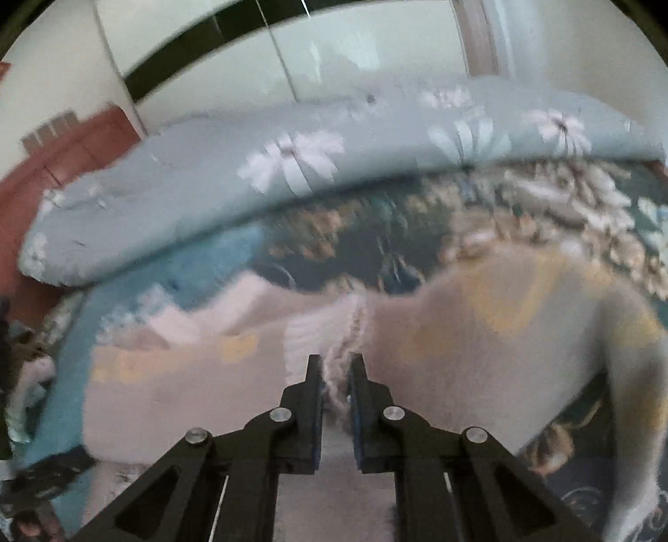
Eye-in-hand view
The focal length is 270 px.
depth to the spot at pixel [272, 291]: 0.23 m.
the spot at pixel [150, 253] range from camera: 0.48 m.
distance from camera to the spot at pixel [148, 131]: 1.42 m.
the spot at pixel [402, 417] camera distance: 0.08 m.
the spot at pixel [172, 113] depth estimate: 1.36 m.
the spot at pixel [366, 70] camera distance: 1.25 m.
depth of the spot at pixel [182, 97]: 1.30 m.
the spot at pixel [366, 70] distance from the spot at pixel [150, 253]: 1.47 m.
